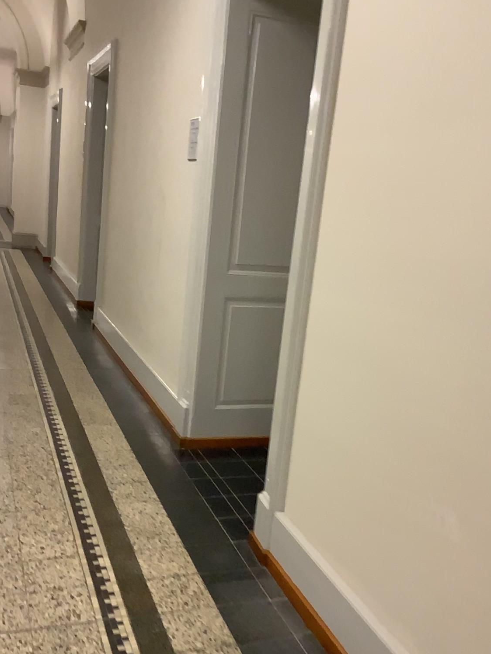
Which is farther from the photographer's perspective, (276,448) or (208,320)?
(208,320)

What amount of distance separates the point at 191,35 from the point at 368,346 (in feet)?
8.74

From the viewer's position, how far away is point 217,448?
376cm

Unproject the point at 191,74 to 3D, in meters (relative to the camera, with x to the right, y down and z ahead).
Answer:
(-0.31, -1.46, 4.04)

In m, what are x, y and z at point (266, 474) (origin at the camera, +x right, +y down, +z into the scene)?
(0.08, 0.58, 2.72)

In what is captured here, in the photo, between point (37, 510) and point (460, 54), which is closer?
point (460, 54)

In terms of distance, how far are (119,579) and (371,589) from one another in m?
0.90

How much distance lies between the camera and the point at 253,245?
363 centimetres

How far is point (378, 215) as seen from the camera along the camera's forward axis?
6.85 ft

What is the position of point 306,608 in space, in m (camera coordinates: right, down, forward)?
(0.21, 0.95, 2.33)

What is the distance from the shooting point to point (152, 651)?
207 cm

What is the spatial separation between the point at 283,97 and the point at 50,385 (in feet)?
7.92

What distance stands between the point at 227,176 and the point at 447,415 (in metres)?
2.09

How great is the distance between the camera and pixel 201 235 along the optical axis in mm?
3509

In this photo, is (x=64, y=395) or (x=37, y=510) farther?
(x=64, y=395)

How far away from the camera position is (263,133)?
11.5 feet

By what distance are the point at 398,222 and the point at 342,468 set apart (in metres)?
0.80

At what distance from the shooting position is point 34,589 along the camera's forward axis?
231 centimetres

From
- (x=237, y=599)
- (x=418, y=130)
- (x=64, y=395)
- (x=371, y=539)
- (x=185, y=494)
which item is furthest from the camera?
(x=64, y=395)

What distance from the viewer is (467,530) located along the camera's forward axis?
166cm

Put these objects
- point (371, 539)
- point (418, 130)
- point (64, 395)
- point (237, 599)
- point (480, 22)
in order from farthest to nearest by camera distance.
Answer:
1. point (64, 395)
2. point (237, 599)
3. point (371, 539)
4. point (418, 130)
5. point (480, 22)

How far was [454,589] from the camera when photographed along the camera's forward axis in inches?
67.0

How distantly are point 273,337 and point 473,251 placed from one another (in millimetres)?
2218
